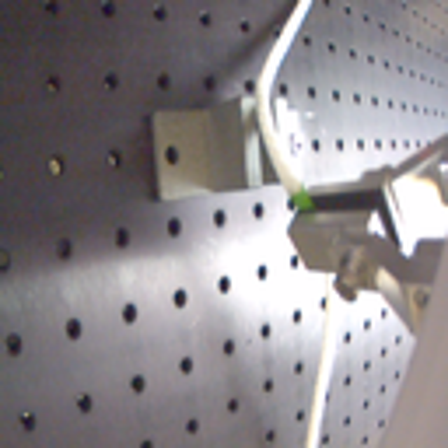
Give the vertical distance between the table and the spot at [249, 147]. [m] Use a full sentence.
Relative to the table, the height of the spot at [249, 147] is 0.029 meters.
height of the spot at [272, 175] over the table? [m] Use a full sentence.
Relative to the table, the height of the spot at [272, 175] is 0.021 meters.
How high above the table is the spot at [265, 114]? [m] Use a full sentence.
Measured up from the table, the spot at [265, 114] is at 0.033 meters.
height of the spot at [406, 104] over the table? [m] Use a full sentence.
Relative to the table, the height of the spot at [406, 104] is 0.000 meters.
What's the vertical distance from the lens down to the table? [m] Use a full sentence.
The camera is 0.146 meters above the table.
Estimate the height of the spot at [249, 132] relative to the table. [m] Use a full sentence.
Relative to the table, the height of the spot at [249, 132] is 0.029 meters.
